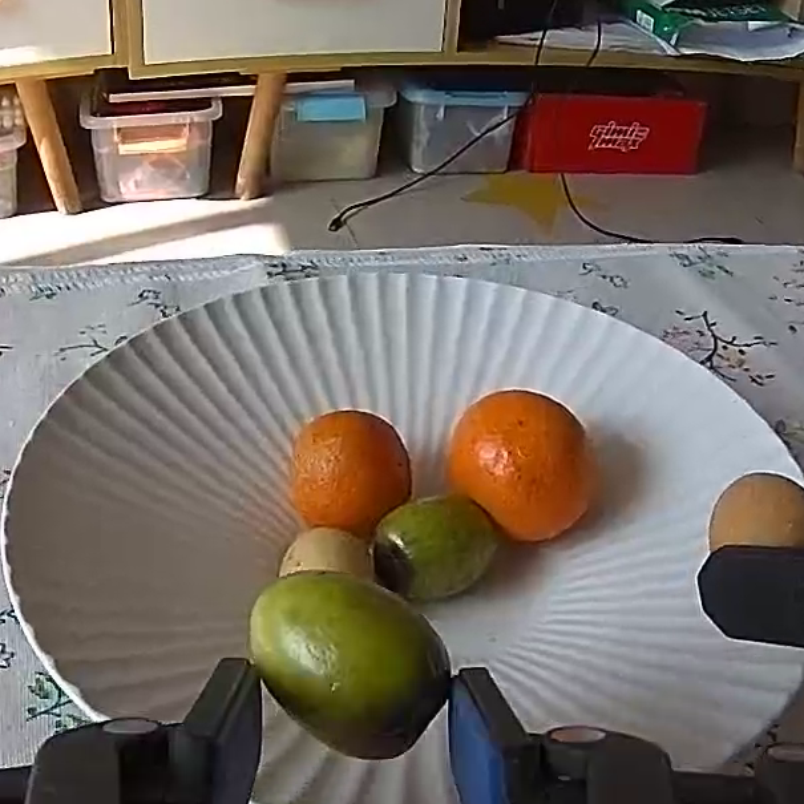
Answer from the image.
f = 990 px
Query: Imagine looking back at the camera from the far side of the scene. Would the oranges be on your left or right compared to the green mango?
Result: left
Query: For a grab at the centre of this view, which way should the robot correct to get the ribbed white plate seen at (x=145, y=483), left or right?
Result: left
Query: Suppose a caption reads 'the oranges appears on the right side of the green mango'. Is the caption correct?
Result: yes
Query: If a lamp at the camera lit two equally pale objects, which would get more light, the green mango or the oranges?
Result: the green mango
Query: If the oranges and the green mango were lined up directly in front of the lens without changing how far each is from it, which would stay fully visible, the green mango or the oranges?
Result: the green mango
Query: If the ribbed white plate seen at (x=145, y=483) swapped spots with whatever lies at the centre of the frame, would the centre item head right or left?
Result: left
